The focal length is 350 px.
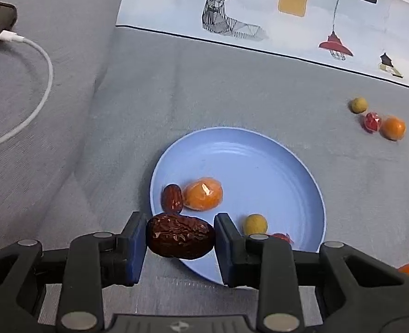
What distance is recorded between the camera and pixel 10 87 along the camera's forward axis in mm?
233

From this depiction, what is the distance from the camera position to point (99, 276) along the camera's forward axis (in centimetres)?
7.9

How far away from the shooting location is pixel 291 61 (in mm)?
575

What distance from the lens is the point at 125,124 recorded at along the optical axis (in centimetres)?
41.5

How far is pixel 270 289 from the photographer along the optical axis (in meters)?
0.077

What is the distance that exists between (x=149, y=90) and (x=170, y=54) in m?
0.092

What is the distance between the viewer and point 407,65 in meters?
0.657

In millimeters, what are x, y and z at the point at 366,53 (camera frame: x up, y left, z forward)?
(230, -344, 641)

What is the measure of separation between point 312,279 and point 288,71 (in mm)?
506

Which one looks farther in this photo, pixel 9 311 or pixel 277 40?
pixel 277 40

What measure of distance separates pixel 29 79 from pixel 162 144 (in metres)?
0.192

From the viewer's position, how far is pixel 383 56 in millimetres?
650

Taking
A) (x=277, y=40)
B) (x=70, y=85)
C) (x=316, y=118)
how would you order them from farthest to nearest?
1. (x=277, y=40)
2. (x=316, y=118)
3. (x=70, y=85)

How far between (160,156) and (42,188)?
0.173 m

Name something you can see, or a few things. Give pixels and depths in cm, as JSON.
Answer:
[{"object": "grey bedspread", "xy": [377, 198], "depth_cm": 43.5}, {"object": "yellow-green fruit", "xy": [255, 223], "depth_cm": 35.3}, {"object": "wrinkled red date", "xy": [180, 236], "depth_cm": 13.8}, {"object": "smaller date", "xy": [172, 198], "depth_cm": 34.8}, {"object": "blue plate", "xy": [239, 161], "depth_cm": 41.3}, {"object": "wrapped orange fruit", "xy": [203, 193], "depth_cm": 34.9}]

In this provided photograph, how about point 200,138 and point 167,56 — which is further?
point 167,56

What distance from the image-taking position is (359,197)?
43.0 cm

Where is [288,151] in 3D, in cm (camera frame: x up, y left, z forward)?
(1.7, -10.3, 41.4)
